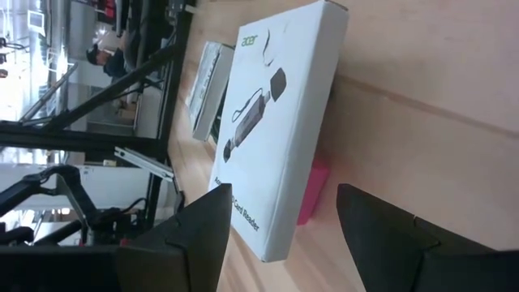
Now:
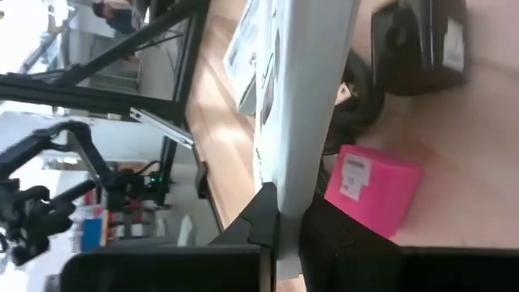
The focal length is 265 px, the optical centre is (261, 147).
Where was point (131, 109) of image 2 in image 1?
[116, 147]
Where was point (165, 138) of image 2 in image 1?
[150, 175]
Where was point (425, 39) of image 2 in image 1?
hidden
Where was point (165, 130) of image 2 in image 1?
[148, 167]
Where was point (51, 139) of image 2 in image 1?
[41, 183]
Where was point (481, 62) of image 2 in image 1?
[345, 79]
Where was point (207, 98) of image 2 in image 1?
[184, 134]
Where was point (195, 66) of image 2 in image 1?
[174, 106]
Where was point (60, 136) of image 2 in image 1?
[50, 180]
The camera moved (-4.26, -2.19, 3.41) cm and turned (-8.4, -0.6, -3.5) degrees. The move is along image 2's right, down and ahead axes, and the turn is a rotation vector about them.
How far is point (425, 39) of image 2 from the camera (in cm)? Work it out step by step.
Match in image 1: hidden, so can't triangulate
Depth by eye: about 10.6 cm
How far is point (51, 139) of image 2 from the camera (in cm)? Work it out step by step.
Match in image 1: (41, 183)
Lens distortion: small
With the camera's turn undone = (41, 183) rotated by (8.4, 0.6, 3.5) degrees = (46, 131)
Disparity in y = 131 - 139 = -8 px, too small to triangulate
Depth by eye: about 71.0 cm
